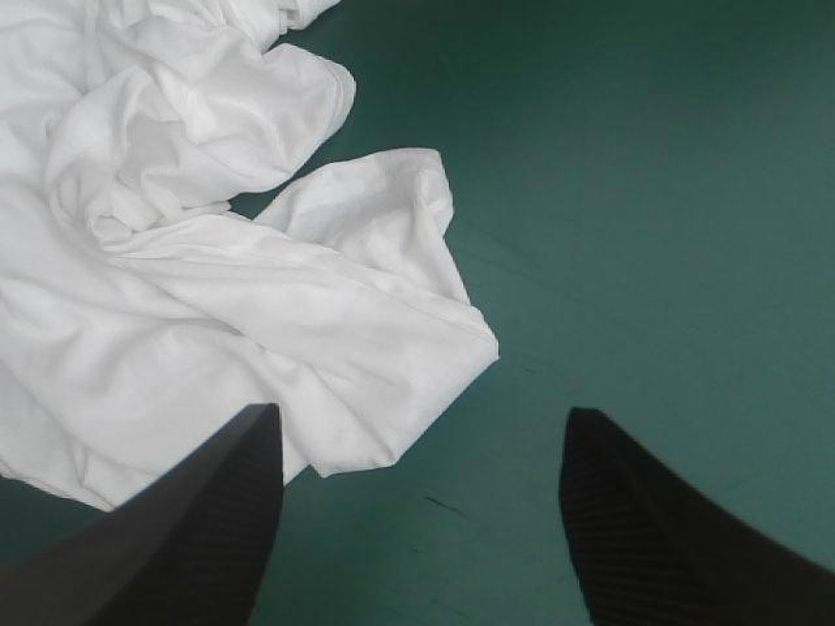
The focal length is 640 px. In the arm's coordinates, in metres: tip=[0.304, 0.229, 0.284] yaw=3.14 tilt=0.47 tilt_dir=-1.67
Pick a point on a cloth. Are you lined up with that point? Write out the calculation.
Cloth: at (161, 312)
Going straight down, the gripper lands at: (397, 391)
Gap right in the picture ≈ -0.111 m
Gap up in the picture ≈ 0.035 m
Picture right, in the arm's axes = (cos(yaw), sin(yaw)) = (cos(3.14), sin(3.14)) = (-1.000, 0.002)
Picture up, in the arm's axes = (-sin(yaw), cos(yaw)) = (-0.002, -1.000)
Move = gap right · picture right + gap up · picture up = -0.111 · (-1.000, 0.002) + 0.035 · (-0.002, -1.000) = (0.111, -0.035) m
Goal = tip + move = (0.304, 0.229) + (0.111, -0.035) = (0.415, 0.194) m
Length of the move = √(0.111² + (-0.035)²) = 0.116 m
Lined up (within 0.02 m)? 0.116 ≥ 0.02, so no
